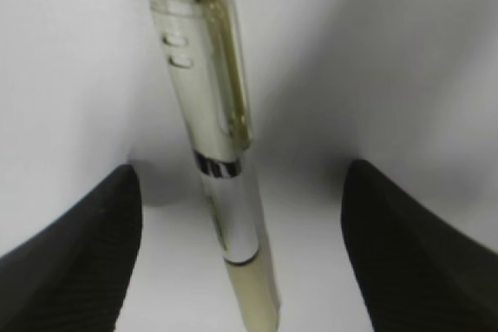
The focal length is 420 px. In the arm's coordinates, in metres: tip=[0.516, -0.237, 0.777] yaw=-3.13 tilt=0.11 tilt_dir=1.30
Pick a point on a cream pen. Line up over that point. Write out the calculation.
Cream pen: pixel (215, 133)
Where the gripper would land: (243, 197)
Offset right in the picture ≈ -0.007 m
Offset up in the picture ≈ 0.026 m
Picture right, in the arm's axes = (cos(yaw), sin(yaw)) = (cos(-3.13), sin(-3.13)) = (-1.000, -0.012)
Picture up, in the arm's axes = (-sin(yaw), cos(yaw)) = (0.012, -1.000)
Move = offset right * picture right + offset up * picture up = -0.007 * (-1.000, -0.012) + 0.026 * (0.012, -1.000) = (0.007, -0.026) m
Target = tip + move = (0.516, -0.237) + (0.007, -0.026) = (0.523, -0.263) m
Distance to move = sqrt(0.007^2 + (-0.026)^2) = 0.027 m
Lined up to begin with (within 0.02 m)? 0.027 >= 0.02, so no
